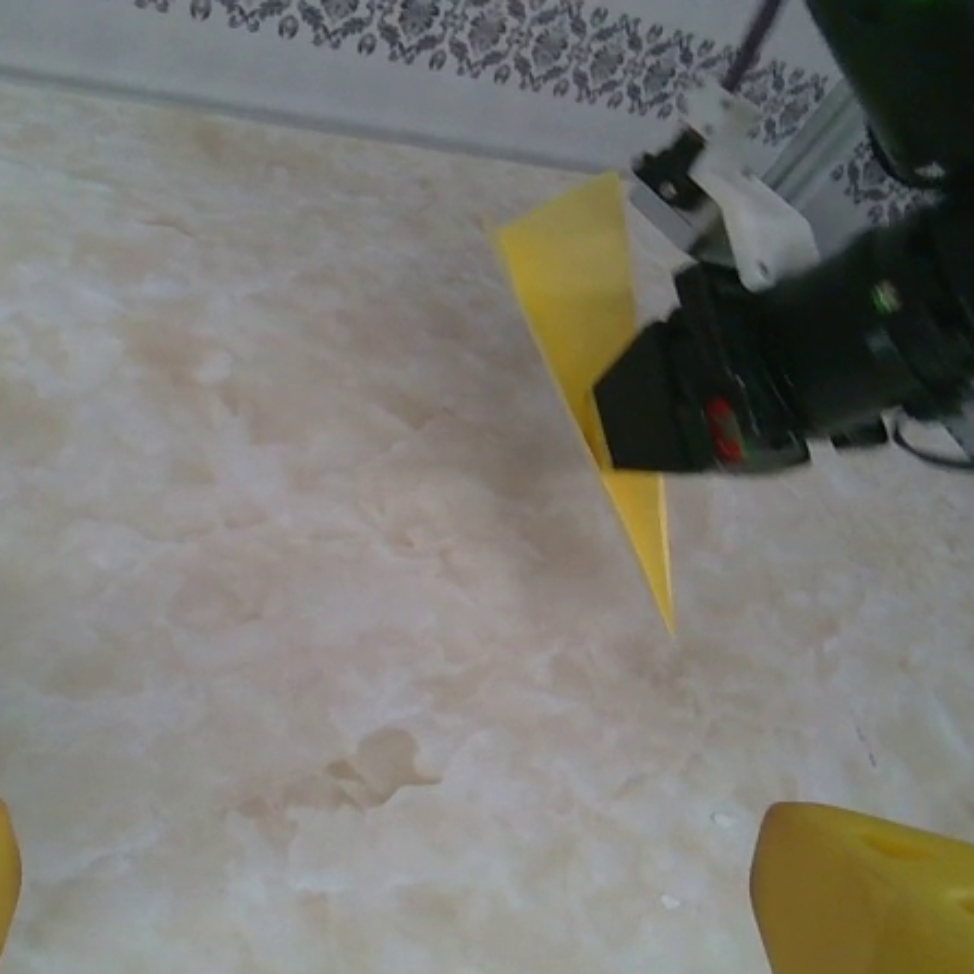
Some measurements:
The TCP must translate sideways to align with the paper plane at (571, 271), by 78 mm to the right.
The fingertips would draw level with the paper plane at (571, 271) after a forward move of 299 mm.
